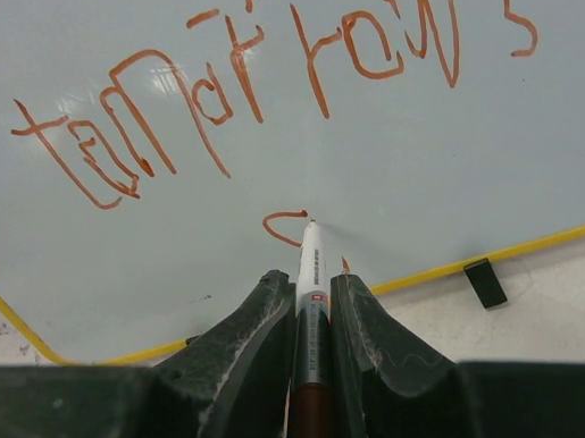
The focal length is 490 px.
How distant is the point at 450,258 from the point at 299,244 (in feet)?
0.26

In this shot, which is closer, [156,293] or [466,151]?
[466,151]

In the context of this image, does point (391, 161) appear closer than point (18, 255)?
Yes

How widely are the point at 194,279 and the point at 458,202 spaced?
14.2cm

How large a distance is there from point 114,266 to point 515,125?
0.684 ft

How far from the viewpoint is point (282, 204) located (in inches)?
9.39

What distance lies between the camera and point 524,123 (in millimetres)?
208

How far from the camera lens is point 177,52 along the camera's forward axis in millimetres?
200

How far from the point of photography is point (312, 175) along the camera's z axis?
0.750 ft

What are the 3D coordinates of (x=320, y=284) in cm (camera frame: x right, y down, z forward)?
(0.8, 1.7, 13.1)

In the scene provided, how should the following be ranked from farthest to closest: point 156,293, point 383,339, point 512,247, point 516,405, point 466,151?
point 156,293 > point 512,247 > point 466,151 > point 383,339 > point 516,405

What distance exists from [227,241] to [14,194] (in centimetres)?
10.3

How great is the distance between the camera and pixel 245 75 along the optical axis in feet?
0.67

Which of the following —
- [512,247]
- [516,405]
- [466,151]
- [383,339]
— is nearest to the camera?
[516,405]

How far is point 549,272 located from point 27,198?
26.7cm

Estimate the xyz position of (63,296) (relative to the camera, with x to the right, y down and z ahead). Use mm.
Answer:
(-125, 43, 277)

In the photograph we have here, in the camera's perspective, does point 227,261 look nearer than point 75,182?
No

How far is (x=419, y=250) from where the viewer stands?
250 millimetres

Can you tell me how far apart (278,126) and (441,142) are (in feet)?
0.24

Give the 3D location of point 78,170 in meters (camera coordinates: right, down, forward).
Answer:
(-0.098, -0.022, 0.233)

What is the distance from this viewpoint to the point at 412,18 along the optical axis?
187 millimetres

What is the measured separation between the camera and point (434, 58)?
7.69 inches

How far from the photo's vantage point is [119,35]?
19.7 centimetres
